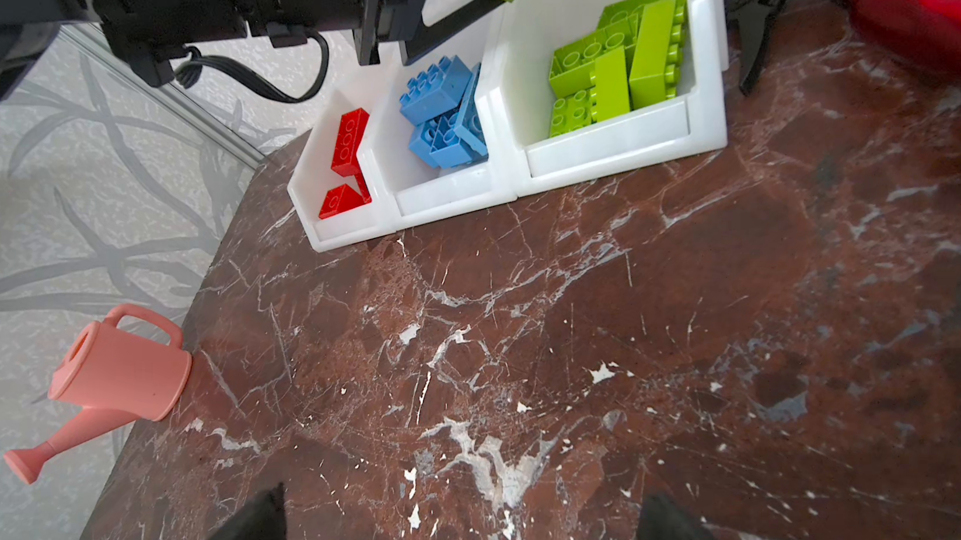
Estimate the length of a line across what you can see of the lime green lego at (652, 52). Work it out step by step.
Real span ≈ 2.7 cm
Edge pixels: (636, 50), (682, 56)
Span in the image = √((682 - 636)² + (56 - 50)²) = 46 px
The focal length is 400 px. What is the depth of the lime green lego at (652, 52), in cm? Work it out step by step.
Distance from the camera = focal length · real span / span in the image = 400 · 2.7 / 46 = 23.5 cm
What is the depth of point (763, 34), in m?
0.22
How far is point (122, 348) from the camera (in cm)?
50.2
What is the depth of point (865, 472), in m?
0.14
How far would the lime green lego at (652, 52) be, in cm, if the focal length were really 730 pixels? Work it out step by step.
Distance from the camera = focal length · real span / span in the image = 730 · 2.7 / 46 = 42.8 cm
